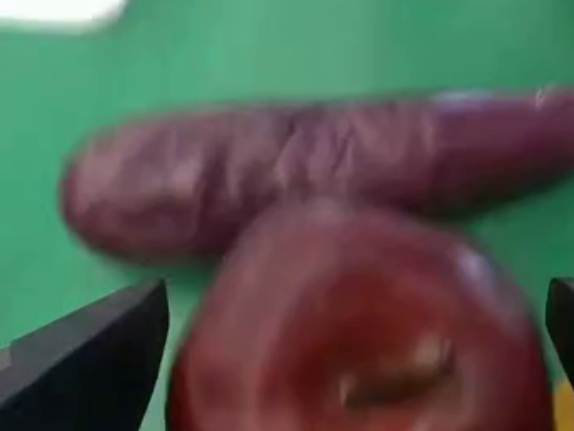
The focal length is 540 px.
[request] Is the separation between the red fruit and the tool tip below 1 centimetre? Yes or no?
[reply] no
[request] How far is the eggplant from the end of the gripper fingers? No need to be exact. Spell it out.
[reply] four centimetres
